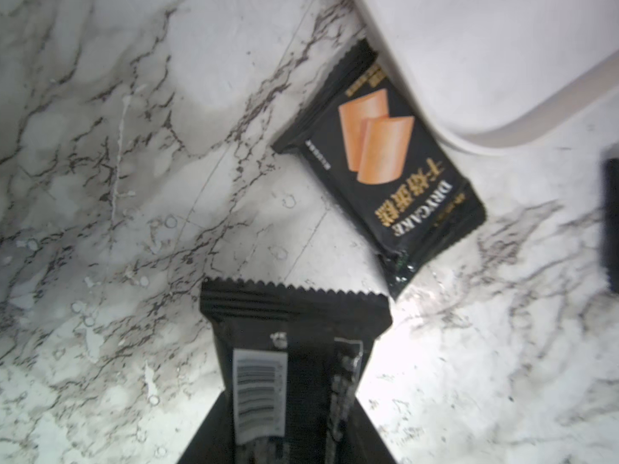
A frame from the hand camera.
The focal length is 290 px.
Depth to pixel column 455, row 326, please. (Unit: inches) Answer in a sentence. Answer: Pixel column 455, row 326 appears at a camera distance of 5.3 inches.
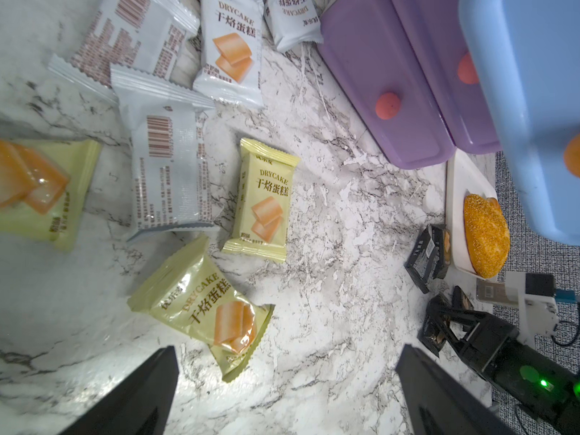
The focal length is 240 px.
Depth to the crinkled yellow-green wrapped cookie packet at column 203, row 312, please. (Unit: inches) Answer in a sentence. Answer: The crinkled yellow-green wrapped cookie packet at column 203, row 312 appears at a camera distance of 5.6 inches.
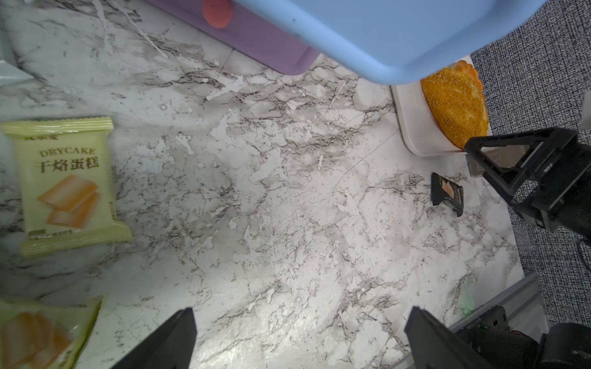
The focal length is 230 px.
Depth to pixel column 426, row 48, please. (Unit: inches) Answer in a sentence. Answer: Pixel column 426, row 48 appears at a camera distance of 3.7 inches.
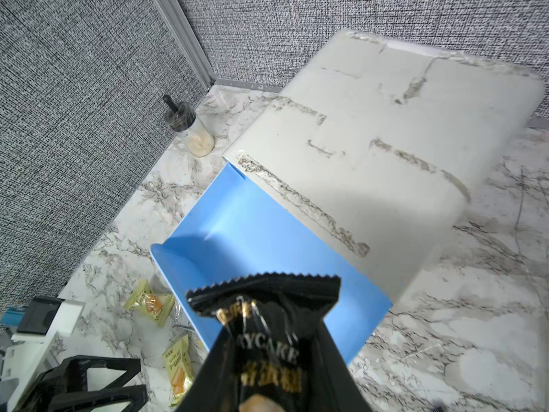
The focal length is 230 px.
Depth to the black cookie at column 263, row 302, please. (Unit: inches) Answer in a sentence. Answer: The black cookie at column 263, row 302 appears at a camera distance of 3.0 inches.
